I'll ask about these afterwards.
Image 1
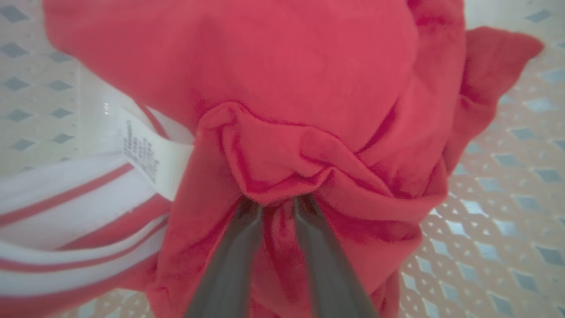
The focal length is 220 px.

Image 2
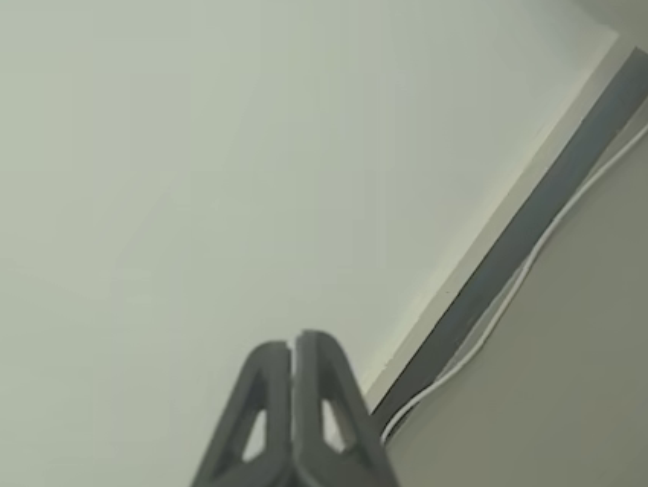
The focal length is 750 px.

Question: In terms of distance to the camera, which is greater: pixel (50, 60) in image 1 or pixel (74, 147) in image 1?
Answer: pixel (74, 147) in image 1

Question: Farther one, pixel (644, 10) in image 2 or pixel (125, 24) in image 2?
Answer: pixel (125, 24) in image 2

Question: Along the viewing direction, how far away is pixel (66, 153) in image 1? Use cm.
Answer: 12.1

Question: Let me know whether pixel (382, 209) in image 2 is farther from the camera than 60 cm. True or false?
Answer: True.

